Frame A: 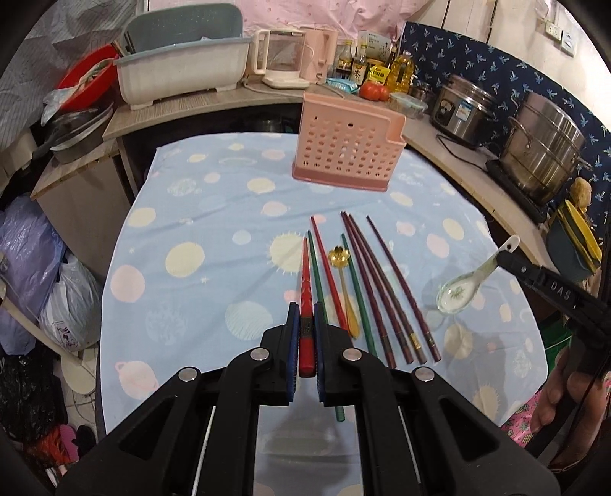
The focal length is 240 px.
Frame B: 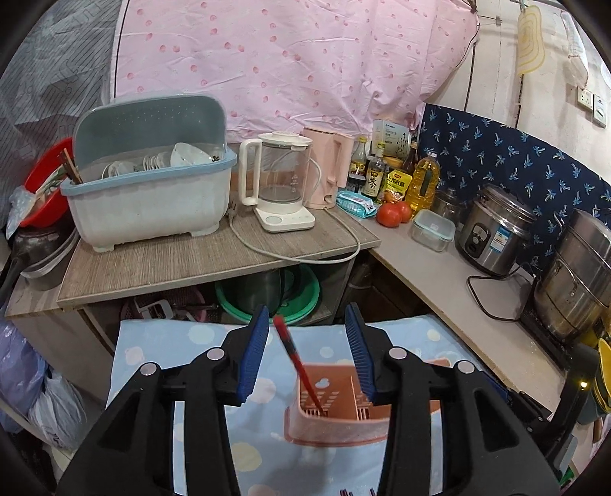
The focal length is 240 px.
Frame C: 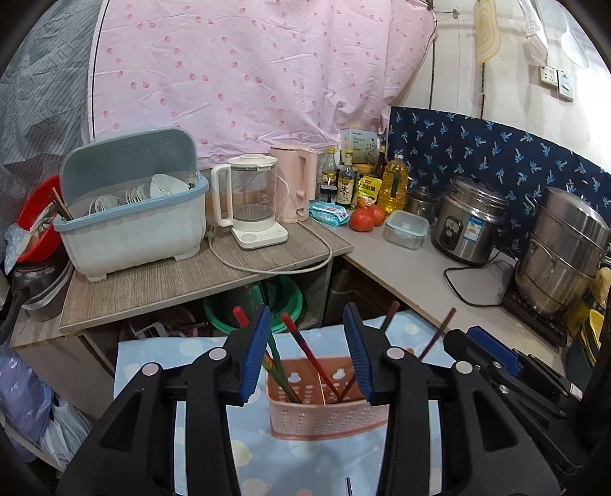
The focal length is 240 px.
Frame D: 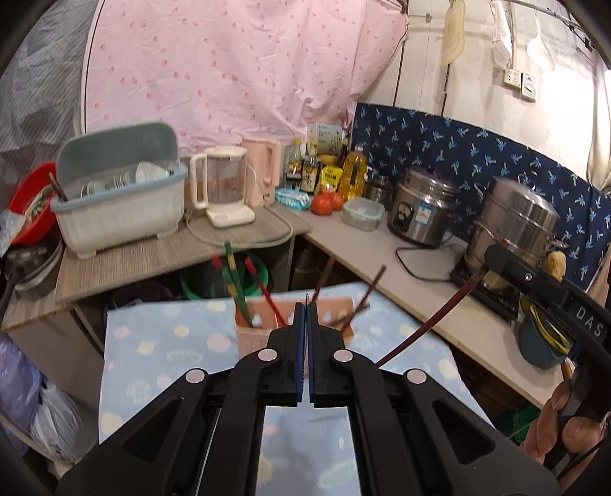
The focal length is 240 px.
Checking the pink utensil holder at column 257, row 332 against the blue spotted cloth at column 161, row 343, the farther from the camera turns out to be the blue spotted cloth.
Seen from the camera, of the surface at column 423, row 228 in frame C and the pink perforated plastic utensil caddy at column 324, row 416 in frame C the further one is the surface at column 423, row 228 in frame C.
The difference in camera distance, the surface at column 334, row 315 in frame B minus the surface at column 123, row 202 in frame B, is twenty inches.
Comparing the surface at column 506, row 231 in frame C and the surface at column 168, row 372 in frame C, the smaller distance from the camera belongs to the surface at column 168, row 372 in frame C.
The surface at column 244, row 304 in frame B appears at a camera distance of twenty-eight inches.
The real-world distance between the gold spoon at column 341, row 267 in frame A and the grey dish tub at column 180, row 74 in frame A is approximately twenty-six inches.
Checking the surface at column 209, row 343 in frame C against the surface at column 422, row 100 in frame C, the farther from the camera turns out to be the surface at column 422, row 100 in frame C.
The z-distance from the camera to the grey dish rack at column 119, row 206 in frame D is seventeen inches.
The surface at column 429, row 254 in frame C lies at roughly twenty-eight inches from the camera.
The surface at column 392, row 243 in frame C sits thirty inches from the camera.
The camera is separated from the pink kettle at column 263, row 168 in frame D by thirty inches.
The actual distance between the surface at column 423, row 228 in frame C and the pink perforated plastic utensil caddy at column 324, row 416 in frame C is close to twenty-eight inches.
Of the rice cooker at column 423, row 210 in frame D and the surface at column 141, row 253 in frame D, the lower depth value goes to the surface at column 141, row 253 in frame D.
